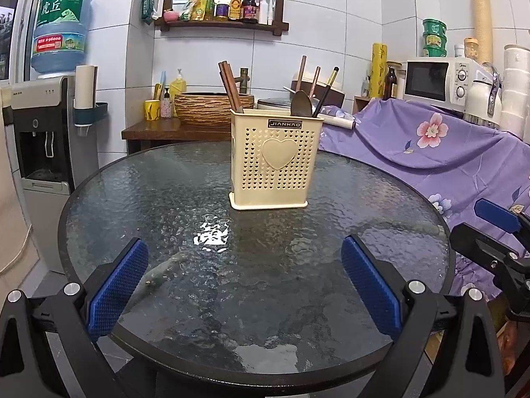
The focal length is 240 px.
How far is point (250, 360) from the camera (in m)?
0.152
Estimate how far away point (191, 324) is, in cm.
18.4
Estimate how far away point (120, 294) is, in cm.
7.7
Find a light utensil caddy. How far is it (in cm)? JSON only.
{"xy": [275, 165], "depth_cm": 37.5}
